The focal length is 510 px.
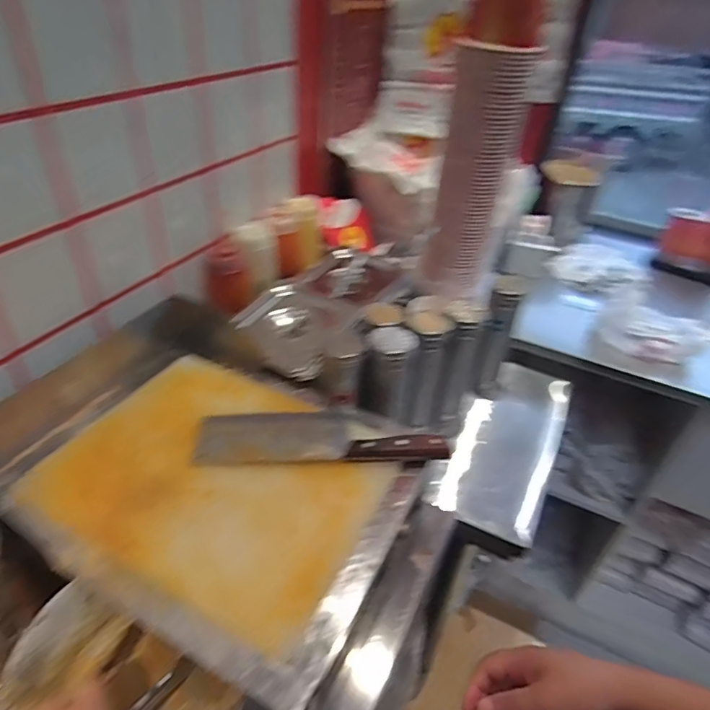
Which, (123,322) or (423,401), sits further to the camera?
(423,401)

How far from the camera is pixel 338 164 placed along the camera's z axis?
3.432 feet

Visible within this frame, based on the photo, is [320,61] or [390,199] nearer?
[320,61]

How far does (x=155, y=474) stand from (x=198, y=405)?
11.3cm

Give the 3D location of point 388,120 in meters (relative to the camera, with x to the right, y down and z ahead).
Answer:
(0.075, -0.524, 1.133)

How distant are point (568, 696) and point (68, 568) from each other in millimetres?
446

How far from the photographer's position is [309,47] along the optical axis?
88.3 centimetres

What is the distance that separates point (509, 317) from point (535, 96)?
1.824 feet

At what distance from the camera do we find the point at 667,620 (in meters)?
1.26

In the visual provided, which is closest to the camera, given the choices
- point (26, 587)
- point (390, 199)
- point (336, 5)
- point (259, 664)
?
point (259, 664)

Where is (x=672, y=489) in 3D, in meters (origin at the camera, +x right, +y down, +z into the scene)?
(0.630, 0.267, 1.005)

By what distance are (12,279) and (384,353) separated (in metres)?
0.43

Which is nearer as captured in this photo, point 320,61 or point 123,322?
point 123,322

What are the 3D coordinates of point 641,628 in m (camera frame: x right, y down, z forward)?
(0.717, 0.684, 1.271)

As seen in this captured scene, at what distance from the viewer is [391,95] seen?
1112 millimetres

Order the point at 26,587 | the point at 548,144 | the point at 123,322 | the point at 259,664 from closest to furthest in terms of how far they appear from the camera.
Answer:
the point at 259,664 → the point at 26,587 → the point at 123,322 → the point at 548,144

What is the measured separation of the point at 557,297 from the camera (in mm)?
1096

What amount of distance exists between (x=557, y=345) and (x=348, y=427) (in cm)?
72.2

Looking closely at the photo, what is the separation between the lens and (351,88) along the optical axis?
103.3cm

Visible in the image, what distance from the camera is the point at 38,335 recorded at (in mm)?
600

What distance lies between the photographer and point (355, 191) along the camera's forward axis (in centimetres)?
108.5

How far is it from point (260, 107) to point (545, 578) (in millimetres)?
1353

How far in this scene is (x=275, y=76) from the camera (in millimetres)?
818
